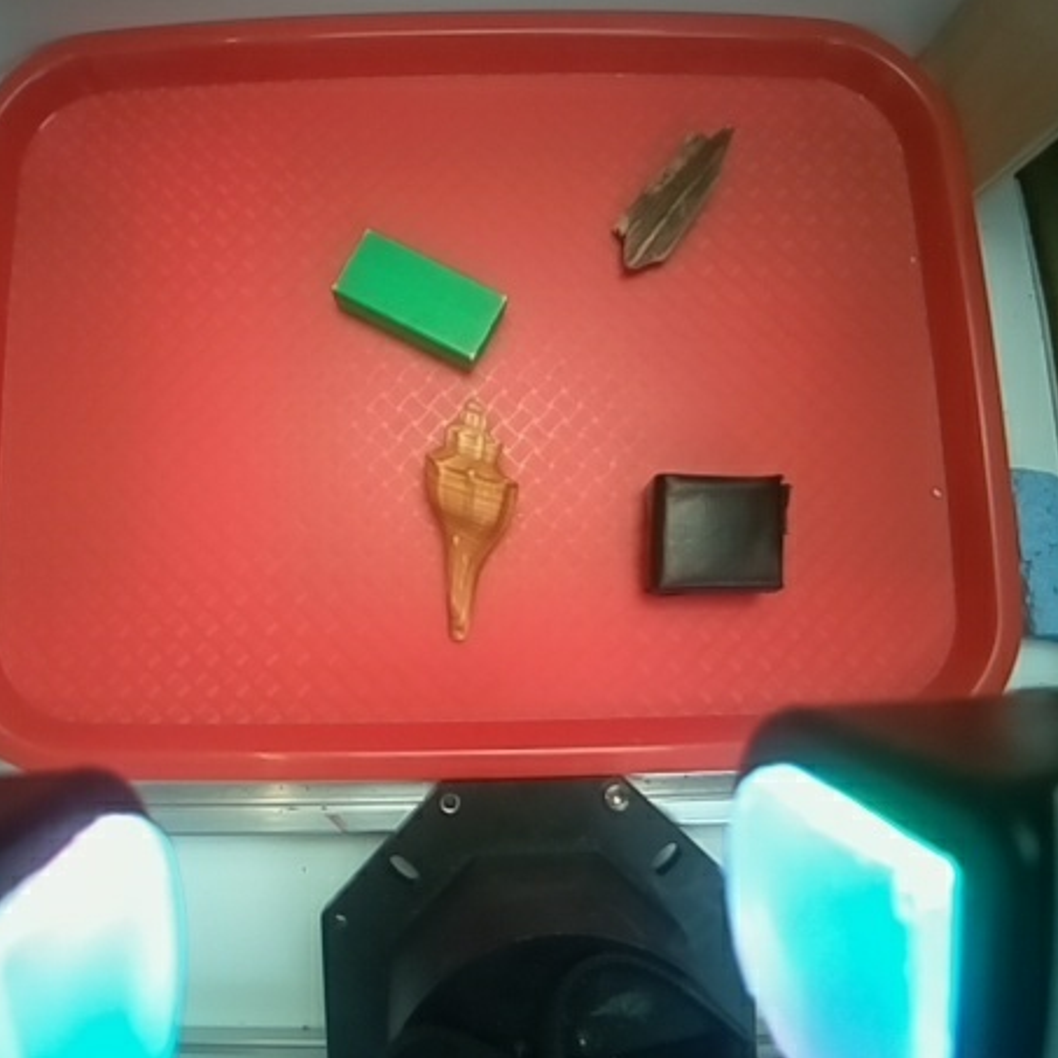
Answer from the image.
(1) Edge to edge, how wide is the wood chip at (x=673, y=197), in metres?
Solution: Around 0.022 metres
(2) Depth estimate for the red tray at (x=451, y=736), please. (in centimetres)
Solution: Around 28.3 centimetres
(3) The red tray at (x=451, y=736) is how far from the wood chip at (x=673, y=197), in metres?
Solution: Around 0.229 metres
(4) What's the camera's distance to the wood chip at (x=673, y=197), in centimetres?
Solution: Around 30.3 centimetres
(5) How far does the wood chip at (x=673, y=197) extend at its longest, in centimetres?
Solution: Around 7.0 centimetres
